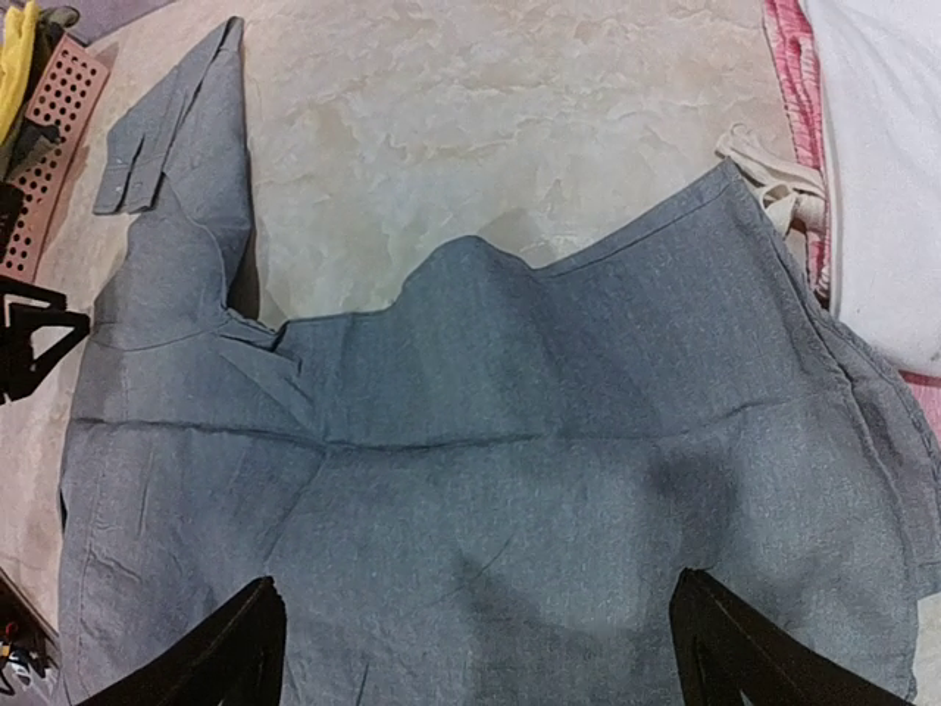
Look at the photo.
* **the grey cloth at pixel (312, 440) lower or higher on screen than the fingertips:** higher
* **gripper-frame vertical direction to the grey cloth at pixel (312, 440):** down
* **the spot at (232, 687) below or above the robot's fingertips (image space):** below
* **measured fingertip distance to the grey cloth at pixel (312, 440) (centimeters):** 19.4
